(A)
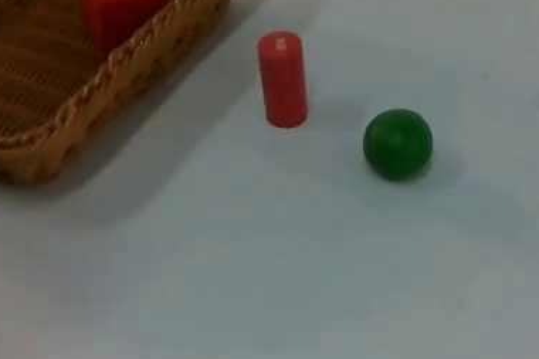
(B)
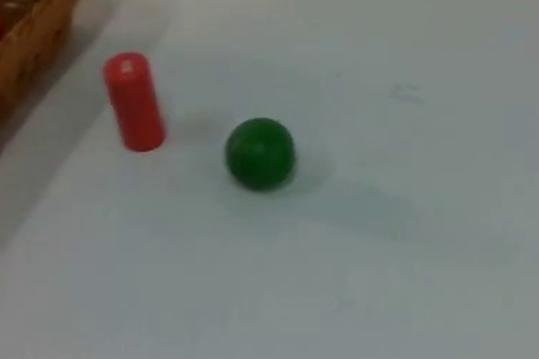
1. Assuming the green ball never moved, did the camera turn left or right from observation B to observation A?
left
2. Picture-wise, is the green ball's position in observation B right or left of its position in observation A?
left
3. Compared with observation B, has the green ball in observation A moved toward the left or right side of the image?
right
